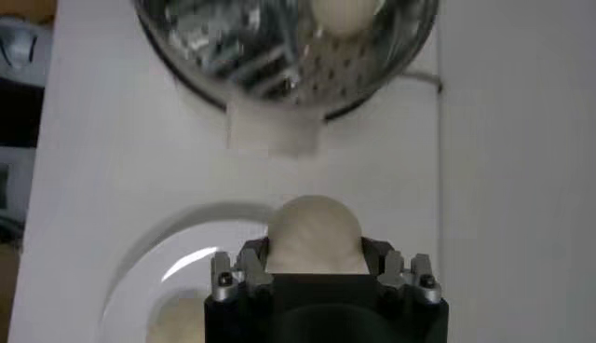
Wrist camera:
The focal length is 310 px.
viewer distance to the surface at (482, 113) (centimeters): 46.1
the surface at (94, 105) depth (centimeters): 43.9
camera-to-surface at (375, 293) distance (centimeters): 14.9
